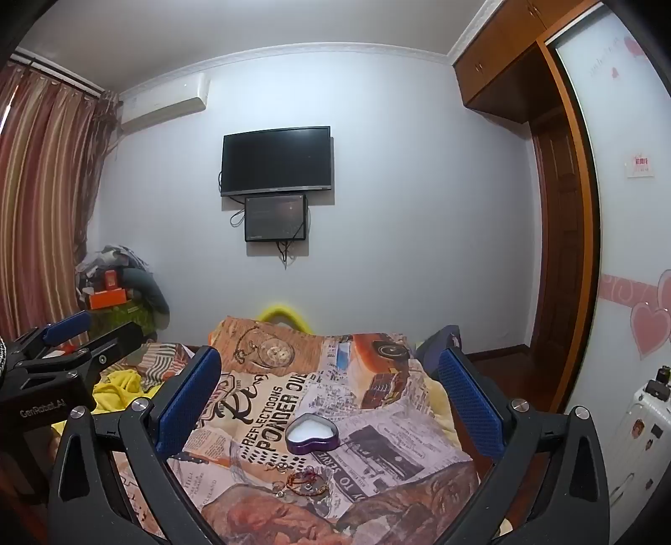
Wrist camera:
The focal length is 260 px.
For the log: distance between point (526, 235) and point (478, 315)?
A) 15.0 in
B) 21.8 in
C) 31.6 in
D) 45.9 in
C
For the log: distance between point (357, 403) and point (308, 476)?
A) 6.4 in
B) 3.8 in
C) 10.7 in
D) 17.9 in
C
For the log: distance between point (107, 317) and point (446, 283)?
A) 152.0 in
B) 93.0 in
B
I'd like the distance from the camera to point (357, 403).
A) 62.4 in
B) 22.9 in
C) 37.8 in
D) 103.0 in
B
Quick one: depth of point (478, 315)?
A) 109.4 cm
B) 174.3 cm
B
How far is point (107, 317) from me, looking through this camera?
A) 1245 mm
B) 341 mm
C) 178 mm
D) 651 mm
A
